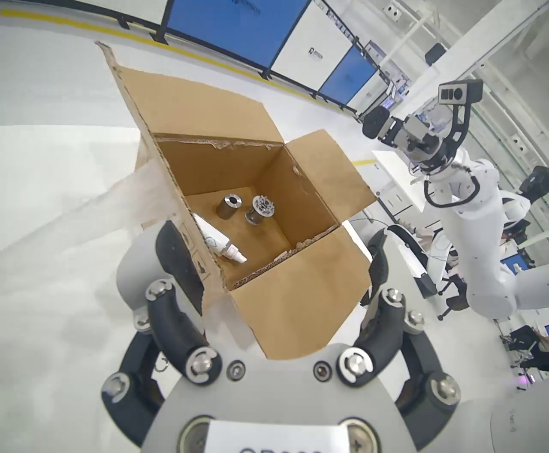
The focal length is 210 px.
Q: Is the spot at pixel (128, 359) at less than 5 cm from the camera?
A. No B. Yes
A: A. No
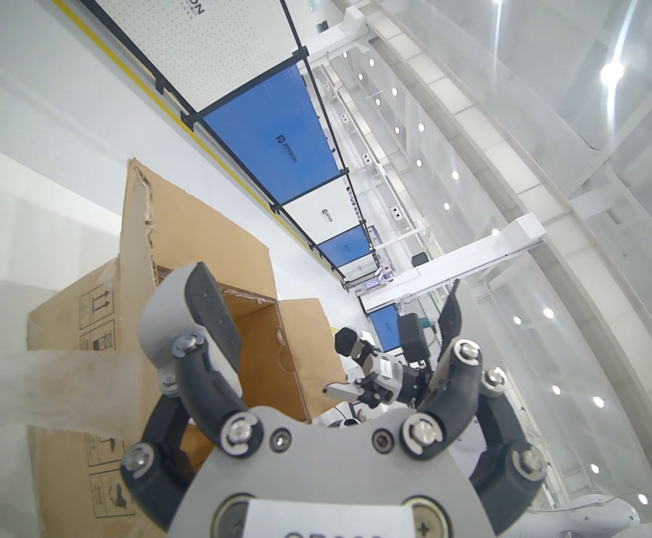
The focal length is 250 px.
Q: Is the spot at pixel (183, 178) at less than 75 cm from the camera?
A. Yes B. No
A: B. No
